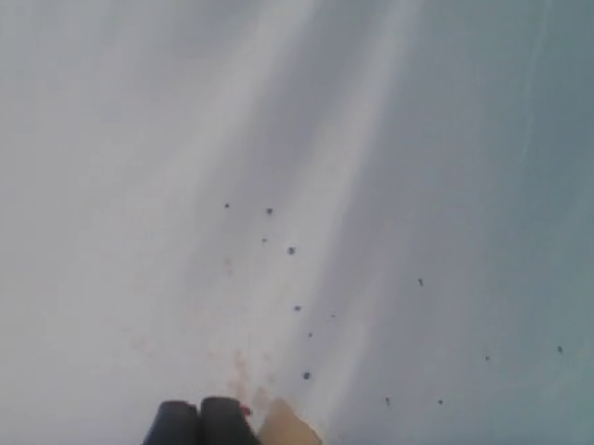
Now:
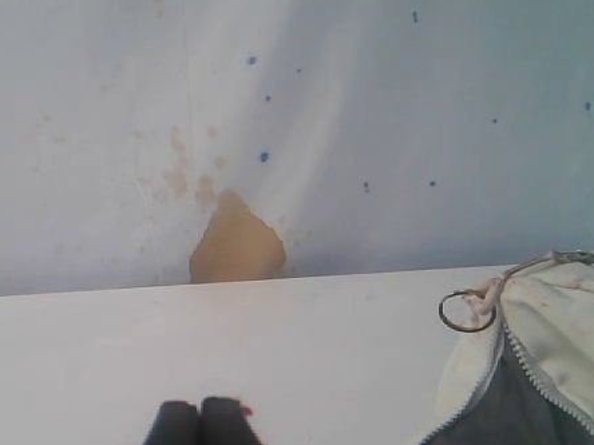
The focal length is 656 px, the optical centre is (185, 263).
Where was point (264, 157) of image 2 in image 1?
[306, 375]
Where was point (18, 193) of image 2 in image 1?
[114, 395]
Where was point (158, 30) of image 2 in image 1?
[227, 287]
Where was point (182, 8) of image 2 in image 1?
[246, 273]
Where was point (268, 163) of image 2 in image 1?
[309, 380]
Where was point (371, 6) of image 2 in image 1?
[387, 276]
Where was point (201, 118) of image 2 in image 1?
[258, 346]
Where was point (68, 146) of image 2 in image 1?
[155, 363]
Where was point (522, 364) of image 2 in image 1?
out of view
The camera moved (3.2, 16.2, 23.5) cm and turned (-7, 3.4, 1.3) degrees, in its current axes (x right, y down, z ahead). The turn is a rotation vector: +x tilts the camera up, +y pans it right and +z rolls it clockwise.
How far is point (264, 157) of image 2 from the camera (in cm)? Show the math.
In image 1: (306, 375)
Lens distortion: small
Without the rotation = (306, 375) rotated by (7, -3.4, -1.3) degrees = (266, 291)
Shift in y = 291 - 157 = 134 px
Pixels from centre = 291 - 263 = 28 px
Depth = (focal length * move down - pixels from centre * move ahead) / shift = (656 * 16.2 - 28 * 23.5) / 134 = (10627.2 - 658) / 134 = 9969.2 / 134 = 74.4 cm
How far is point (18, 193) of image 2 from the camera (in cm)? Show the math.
In image 1: (114, 395)
Lens distortion: small
Without the rotation = (114, 395) rotated by (7, -3.4, -1.3) degrees = (78, 316)
Shift in y = 316 - 193 = 123 px
Pixels from centre = 316 - 263 = 53 px
Depth = (focal length * move down - pixels from centre * move ahead) / shift = (656 * 16.2 - 53 * 23.5) / 123 = (10627.2 - 1245.5) / 123 = 9381.7 / 123 = 76.3 cm
